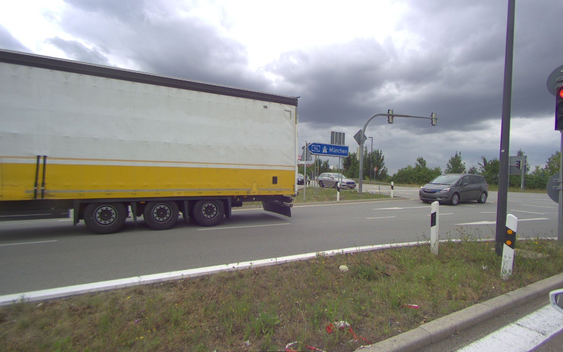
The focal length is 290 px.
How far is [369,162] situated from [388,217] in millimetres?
45211

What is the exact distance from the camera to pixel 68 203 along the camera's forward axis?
23.9 ft

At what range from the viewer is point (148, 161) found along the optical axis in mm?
7642

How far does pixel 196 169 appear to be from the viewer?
27.0ft

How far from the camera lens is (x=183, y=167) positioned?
8.05 metres

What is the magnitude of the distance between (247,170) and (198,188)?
1541mm

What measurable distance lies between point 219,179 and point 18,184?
14.8 feet

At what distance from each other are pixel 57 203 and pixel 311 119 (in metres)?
7.63

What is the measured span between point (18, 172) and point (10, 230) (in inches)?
78.9

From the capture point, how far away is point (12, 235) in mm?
6752

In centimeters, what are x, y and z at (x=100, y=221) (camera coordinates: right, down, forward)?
(-560, 128, 884)

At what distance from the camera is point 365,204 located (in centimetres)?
1388

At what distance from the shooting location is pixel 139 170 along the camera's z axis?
7.52m

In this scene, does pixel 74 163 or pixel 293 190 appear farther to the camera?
pixel 293 190

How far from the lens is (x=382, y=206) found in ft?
43.7

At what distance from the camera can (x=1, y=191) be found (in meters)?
6.23

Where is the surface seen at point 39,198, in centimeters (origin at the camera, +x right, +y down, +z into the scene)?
(-583, 45, 688)

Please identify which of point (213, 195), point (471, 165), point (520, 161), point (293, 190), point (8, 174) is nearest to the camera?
point (8, 174)

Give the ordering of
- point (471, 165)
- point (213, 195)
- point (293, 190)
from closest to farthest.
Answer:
point (213, 195) < point (293, 190) < point (471, 165)

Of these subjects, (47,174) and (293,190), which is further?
(293,190)

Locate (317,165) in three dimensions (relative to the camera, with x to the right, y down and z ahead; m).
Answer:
(7.90, -2.82, 67.15)

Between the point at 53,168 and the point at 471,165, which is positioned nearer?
the point at 53,168

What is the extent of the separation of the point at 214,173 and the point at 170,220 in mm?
1994
